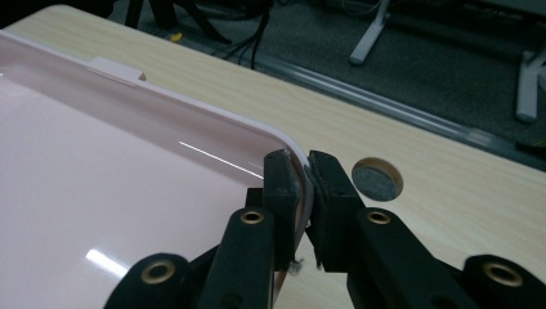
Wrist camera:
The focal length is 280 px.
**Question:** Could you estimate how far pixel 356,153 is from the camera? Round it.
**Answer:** around 29 centimetres

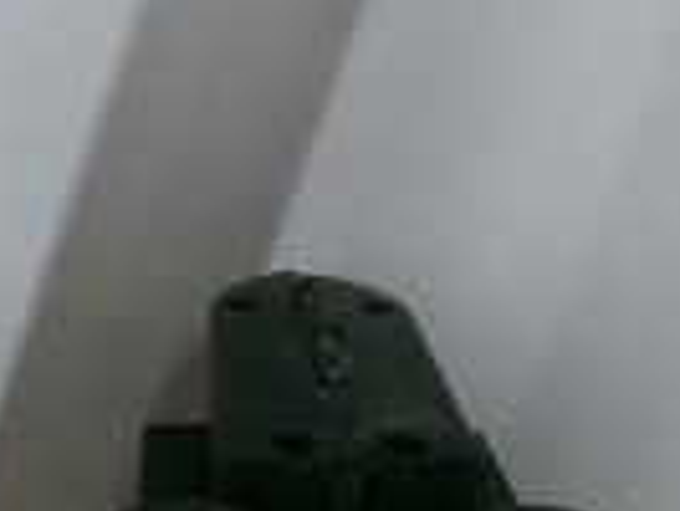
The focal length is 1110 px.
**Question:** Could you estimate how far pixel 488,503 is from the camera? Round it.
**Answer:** around 8 centimetres

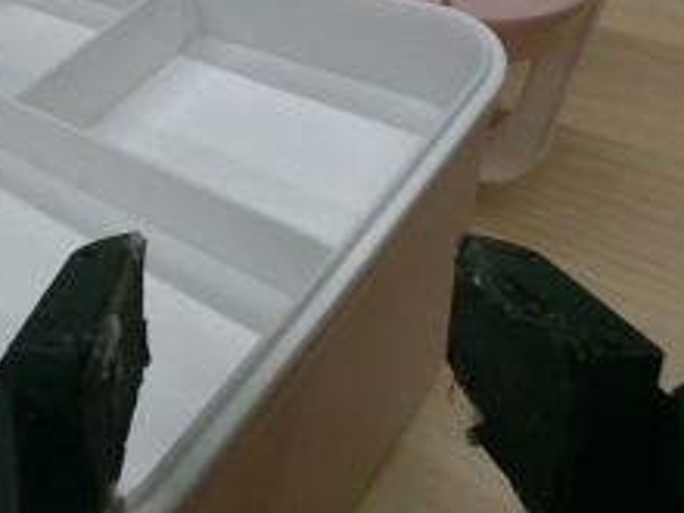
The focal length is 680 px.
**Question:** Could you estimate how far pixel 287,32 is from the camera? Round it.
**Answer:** around 20 centimetres

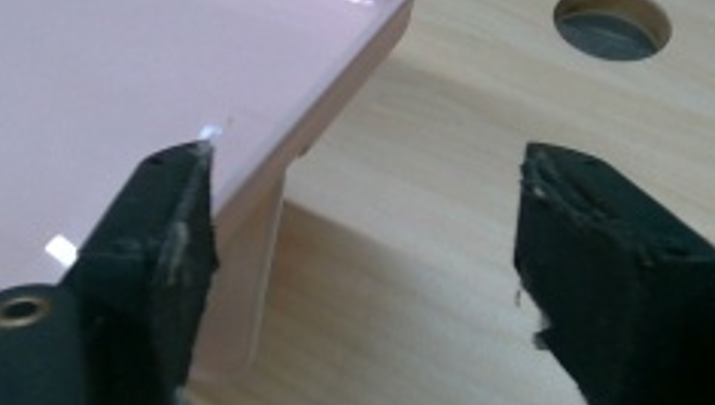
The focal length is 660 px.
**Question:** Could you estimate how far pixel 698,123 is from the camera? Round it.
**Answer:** around 27 centimetres

